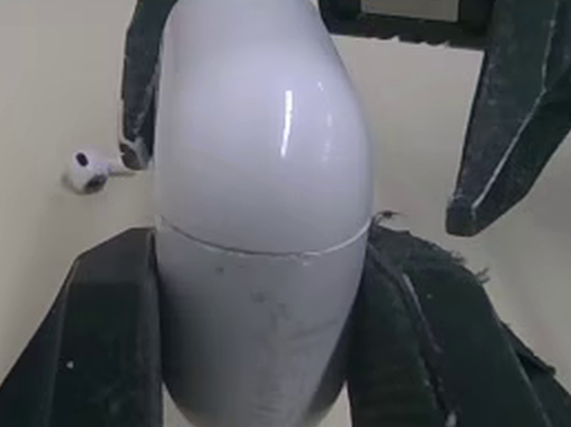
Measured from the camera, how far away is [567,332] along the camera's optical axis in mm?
317

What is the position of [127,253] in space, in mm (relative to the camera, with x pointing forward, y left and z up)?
(83, 15, -4)

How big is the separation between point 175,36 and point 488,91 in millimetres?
45

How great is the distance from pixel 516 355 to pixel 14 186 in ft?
0.878

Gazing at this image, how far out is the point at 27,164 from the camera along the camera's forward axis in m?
0.324

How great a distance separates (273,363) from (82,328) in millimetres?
19

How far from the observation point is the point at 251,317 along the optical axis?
0.079 metres

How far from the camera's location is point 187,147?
0.078 metres

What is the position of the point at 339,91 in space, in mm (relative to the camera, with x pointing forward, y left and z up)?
(83, -5, 12)

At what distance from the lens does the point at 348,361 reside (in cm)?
8.6

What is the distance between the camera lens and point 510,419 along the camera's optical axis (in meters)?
0.067

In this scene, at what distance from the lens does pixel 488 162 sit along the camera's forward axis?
0.356 ft

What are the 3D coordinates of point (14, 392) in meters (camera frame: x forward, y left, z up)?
(0.067, 0.021, -0.014)

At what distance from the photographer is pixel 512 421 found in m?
0.067

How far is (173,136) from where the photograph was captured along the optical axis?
80 mm
